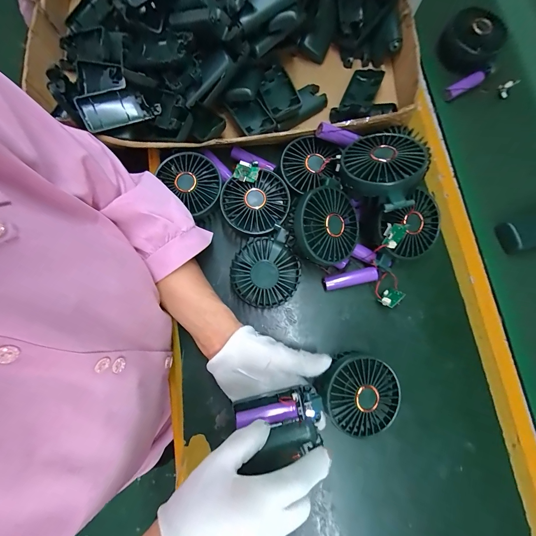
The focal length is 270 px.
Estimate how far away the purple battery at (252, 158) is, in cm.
38.7
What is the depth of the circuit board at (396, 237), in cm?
31.6
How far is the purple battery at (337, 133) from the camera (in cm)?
34.7
